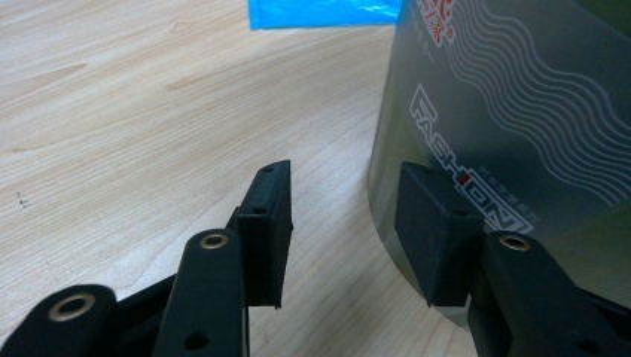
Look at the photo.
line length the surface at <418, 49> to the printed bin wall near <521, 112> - 0.033 m
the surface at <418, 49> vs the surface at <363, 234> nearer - the surface at <418, 49>
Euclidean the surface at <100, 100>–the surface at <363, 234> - 0.183 m
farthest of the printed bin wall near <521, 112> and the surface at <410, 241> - the surface at <410, 241>
